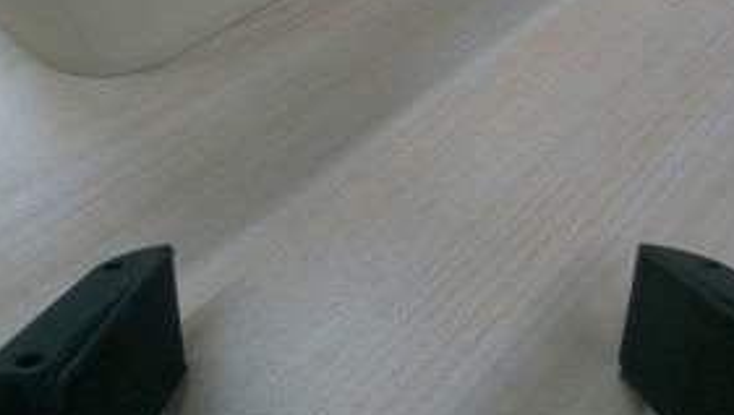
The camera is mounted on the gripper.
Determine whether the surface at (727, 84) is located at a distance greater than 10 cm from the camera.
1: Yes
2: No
1
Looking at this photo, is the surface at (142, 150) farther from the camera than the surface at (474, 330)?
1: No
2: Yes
2
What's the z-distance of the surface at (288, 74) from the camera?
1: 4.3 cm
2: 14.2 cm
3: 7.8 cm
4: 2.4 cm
2
